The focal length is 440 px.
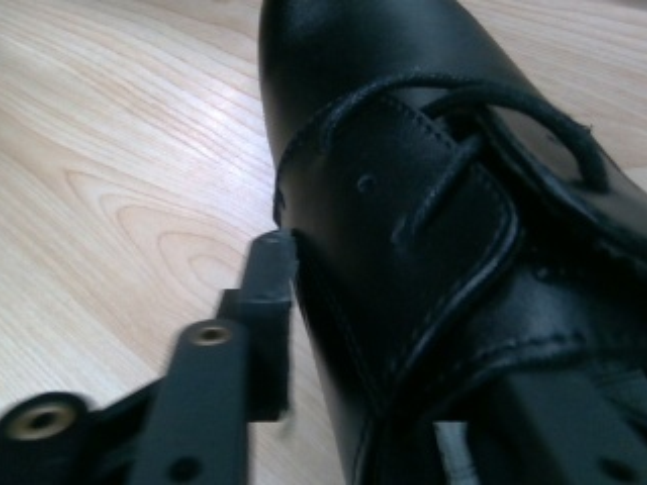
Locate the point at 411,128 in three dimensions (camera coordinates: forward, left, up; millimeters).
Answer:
(89, -17, 23)

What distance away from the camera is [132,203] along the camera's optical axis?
0.690 ft

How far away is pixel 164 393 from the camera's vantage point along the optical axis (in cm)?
5.7

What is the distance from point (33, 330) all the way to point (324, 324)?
17.9 cm

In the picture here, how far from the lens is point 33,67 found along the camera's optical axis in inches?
10.43

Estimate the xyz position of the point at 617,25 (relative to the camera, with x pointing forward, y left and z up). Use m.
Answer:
(0.182, -0.118, 0.088)

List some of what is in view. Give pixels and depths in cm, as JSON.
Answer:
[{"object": "boot", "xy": [401, 112], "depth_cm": 9.2}]

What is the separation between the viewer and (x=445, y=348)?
68 mm

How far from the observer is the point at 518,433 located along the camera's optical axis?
55 mm

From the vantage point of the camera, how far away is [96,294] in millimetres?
198

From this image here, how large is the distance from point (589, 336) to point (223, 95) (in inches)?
7.82

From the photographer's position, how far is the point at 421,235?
0.08 metres

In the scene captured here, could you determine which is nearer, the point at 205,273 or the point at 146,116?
the point at 205,273

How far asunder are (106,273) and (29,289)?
0.04 meters

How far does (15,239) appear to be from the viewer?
221mm

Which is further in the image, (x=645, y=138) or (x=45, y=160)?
(x=45, y=160)

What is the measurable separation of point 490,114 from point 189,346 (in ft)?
0.22

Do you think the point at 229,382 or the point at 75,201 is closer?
the point at 229,382
